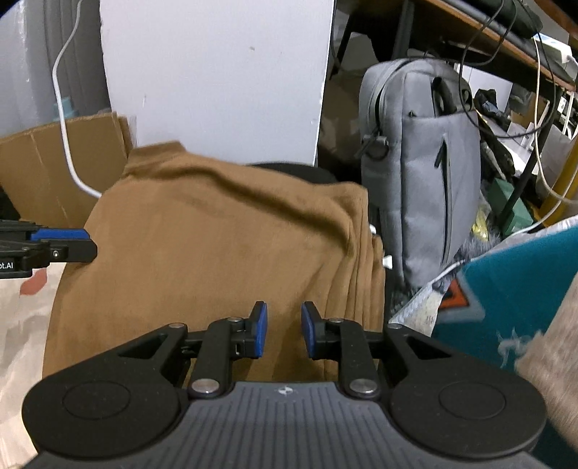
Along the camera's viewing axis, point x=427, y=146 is 0.248 m out.
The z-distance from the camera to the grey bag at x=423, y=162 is 0.256 m.
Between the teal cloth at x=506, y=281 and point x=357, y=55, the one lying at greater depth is point x=357, y=55.
